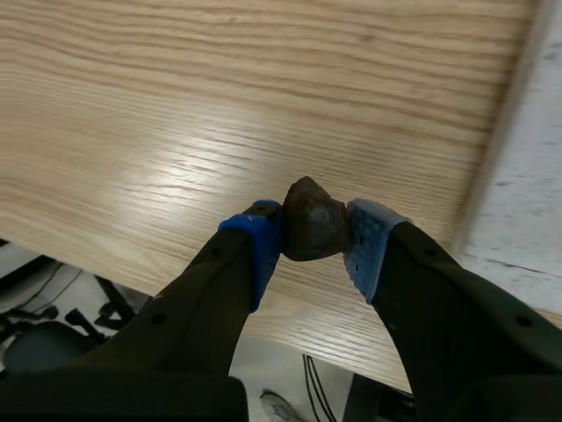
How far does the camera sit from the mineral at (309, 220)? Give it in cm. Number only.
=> 12.3
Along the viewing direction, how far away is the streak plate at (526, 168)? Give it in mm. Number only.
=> 88
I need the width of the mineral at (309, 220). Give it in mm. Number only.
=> 24
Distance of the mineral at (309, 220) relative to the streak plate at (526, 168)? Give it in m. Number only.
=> 0.065
